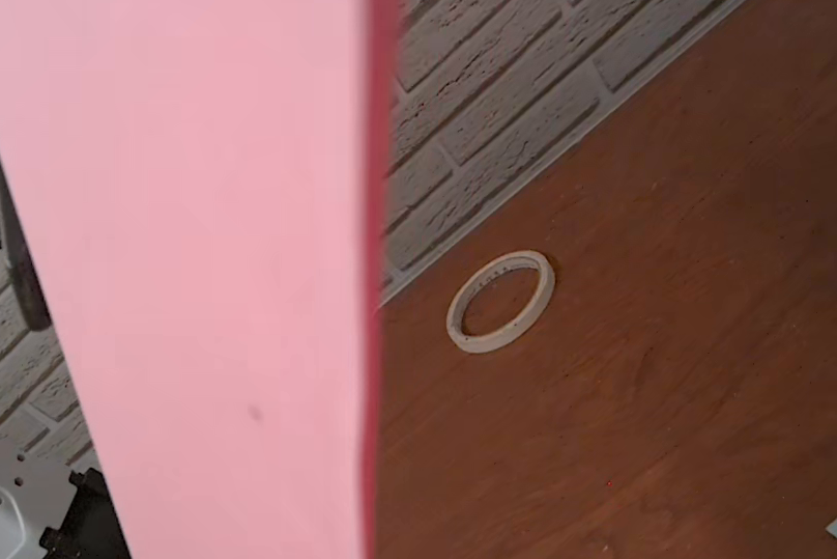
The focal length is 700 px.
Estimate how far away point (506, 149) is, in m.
0.700
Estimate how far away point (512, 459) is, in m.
0.440
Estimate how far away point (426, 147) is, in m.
0.691
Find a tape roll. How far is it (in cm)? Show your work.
Location: (515, 260)
Edges: (453, 341), (548, 262)
Span in the image = sqrt((548 - 453)^2 + (341 - 262)^2) = 124 px
Physical span ≈ 9.2 cm
Distance = focal length * physical span / span in the image = 700 * 9.2 / 124 = 51.9 cm
